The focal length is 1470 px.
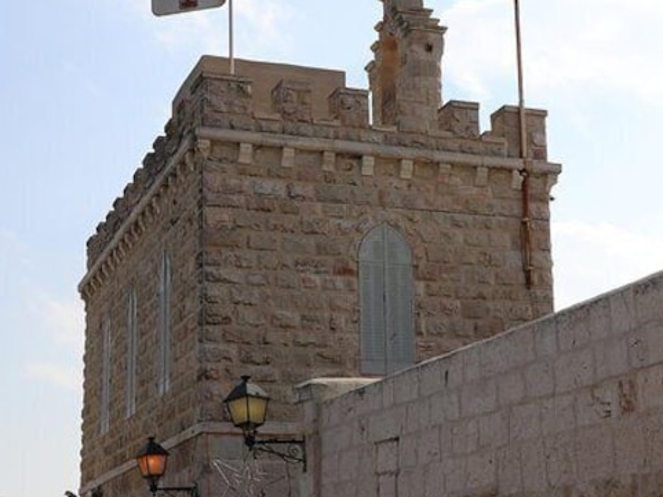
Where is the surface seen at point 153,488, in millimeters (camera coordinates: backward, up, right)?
(-13737, -2229, -1651)

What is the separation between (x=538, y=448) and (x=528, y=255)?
354 inches

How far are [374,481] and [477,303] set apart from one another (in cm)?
709

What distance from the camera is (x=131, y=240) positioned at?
18.5m

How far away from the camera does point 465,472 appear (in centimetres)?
852

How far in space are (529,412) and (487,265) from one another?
28.3ft

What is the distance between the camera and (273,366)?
594 inches

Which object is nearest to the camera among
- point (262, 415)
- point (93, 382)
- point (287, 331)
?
point (262, 415)

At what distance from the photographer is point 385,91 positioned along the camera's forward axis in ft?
58.1

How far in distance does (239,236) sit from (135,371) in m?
3.25

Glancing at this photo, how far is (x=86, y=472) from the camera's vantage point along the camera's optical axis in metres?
20.3

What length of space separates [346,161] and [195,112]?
1738 millimetres

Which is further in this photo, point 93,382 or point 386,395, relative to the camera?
point 93,382

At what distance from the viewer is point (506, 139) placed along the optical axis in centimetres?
1695

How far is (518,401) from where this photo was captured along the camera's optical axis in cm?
805

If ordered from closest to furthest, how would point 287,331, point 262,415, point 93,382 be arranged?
1. point 262,415
2. point 287,331
3. point 93,382

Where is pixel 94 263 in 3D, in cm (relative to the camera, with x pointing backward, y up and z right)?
(-2049, -21, -328)

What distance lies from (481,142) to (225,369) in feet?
13.6

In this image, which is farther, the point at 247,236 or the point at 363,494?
the point at 247,236

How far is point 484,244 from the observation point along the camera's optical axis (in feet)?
54.3

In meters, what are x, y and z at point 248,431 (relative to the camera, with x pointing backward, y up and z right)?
(-11.16, -1.39, -0.63)

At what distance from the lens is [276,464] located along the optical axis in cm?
1438
